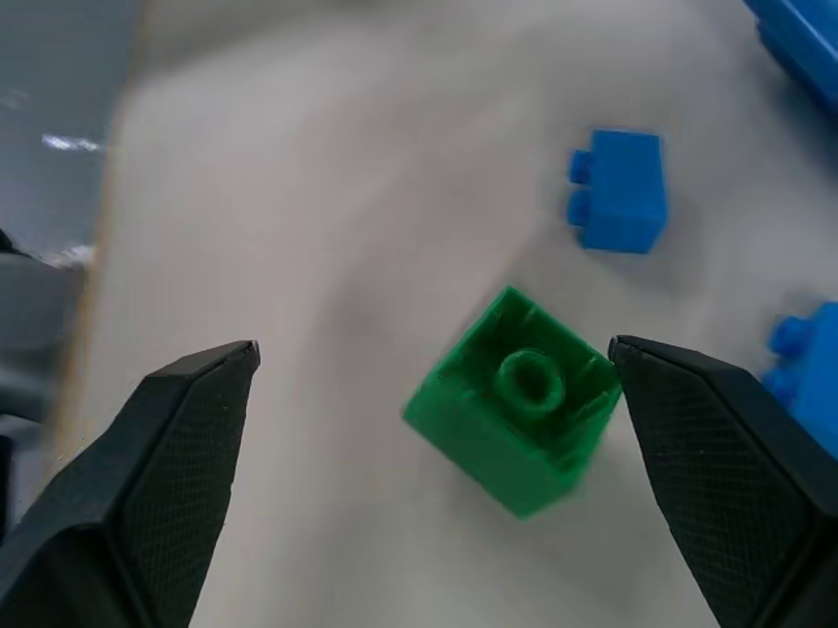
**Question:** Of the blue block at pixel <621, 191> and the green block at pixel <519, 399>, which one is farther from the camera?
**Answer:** The blue block is the farther one.

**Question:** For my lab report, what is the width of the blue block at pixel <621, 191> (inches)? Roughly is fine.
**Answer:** Best guess: 1 inch.

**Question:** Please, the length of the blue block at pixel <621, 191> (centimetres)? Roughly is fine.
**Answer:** About 3 centimetres, I think.

